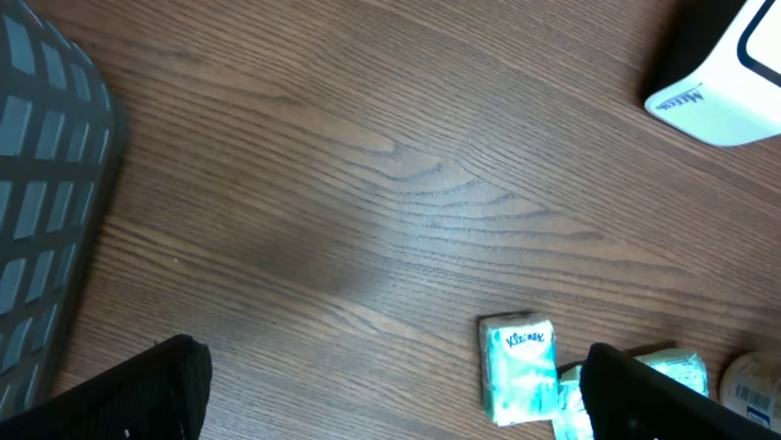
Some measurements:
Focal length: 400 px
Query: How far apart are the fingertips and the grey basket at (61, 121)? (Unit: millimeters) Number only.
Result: 193
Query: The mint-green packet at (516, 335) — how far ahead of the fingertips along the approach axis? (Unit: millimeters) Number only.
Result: 150
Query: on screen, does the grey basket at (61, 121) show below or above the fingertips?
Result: above
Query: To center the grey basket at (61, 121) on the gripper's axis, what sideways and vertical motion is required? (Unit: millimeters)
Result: left 153, up 34
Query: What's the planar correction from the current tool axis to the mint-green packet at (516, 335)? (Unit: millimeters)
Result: right 90, down 127
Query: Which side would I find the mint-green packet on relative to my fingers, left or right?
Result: right
